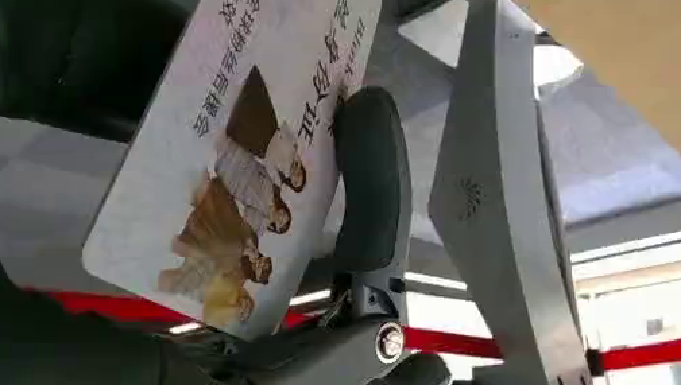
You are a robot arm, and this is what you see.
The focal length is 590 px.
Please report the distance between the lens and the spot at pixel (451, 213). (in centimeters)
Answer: That's 126.6cm.
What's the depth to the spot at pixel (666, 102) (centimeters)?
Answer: Somewhere near 40.3cm.
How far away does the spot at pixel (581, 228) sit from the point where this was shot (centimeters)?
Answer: The camera is 311.5cm from the spot at pixel (581, 228).
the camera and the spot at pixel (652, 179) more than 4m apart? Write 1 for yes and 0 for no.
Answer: 0
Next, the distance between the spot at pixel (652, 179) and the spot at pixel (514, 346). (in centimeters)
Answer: I get 187.0cm.
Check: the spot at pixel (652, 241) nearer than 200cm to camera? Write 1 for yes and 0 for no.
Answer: 0
